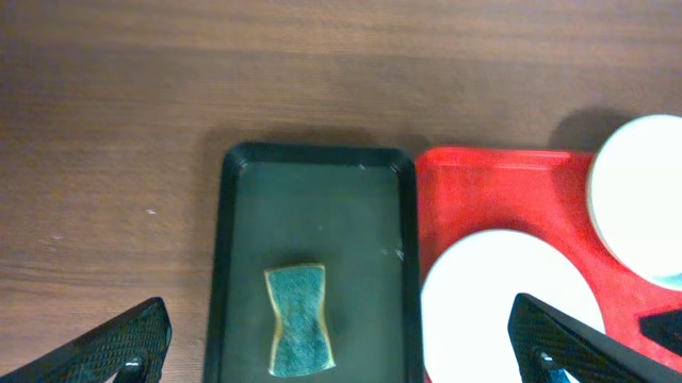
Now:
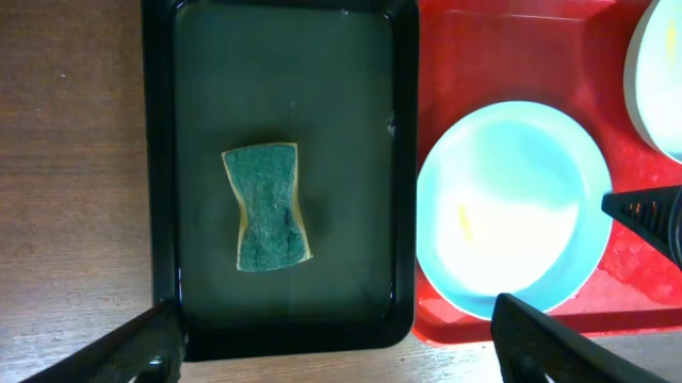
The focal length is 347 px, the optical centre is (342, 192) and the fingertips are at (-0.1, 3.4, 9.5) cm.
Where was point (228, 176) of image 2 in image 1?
[269, 291]
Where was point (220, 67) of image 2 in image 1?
[268, 206]
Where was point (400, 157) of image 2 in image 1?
[407, 277]
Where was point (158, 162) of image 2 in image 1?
[217, 280]
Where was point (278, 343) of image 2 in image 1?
out of view
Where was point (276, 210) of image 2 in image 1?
[306, 321]
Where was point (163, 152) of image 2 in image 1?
[222, 271]
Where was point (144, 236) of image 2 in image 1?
[194, 342]
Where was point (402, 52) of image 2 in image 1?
[405, 195]
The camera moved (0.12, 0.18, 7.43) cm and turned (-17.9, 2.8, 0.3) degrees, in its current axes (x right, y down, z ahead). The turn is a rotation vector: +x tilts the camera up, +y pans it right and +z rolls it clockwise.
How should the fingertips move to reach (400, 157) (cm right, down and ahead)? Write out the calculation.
In image 1: (407, 277)
Lens distortion: small, but the point shifts too little to triangulate reliably
Estimated depth: about 28.1 cm
Right of the camera = (x - centre x) * depth / focal length = (400 - 342) * 28.1 / 347 = 4.7 cm
Down from the camera = (y - centre y) * depth / focal length = (157 - 192) * 28.1 / 347 = -2.8 cm
Offset = (right, down, depth) - fingertips = (4.7, -2.8, 28.1) - (-0.1, 3.4, 9.5) = (4.8, -6.2, 18.6) cm
If I closed now, would that point be between the fingertips? no
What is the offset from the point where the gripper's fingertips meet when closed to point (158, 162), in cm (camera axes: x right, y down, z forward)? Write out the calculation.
In image 1: (217, 280)
Lens distortion: small
Without the rotation = (217, 280) rotated by (17.9, -2.8, -0.3) degrees = (202, 171)
Shift in x = 202 - 158 = 44 px
Pixels from centre = 202 - 342 = -140 px
Depth = (focal length * move right - pixels from centre * move ahead) / shift = (347 * 0.12 - (-140) * 7.43) / 44 = (41.64 - (-1040.2)) / 44 = 1081.84 / 44 = 24.6 cm
Right of the camera = (x - centre x) * depth / focal length = (158 - 342) * 24.6 / 347 = -13.0 cm
Down from the camera = (y - centre y) * depth / focal length = (162 - 192) * 24.6 / 347 = -2.1 cm
Offset = (right, down, depth) - fingertips = (-13.0, -2.1, 24.6) - (-0.1, 3.4, 9.5) = (-12.9, -5.5, 15.1) cm
If I closed now, would that point be between the fingertips? no
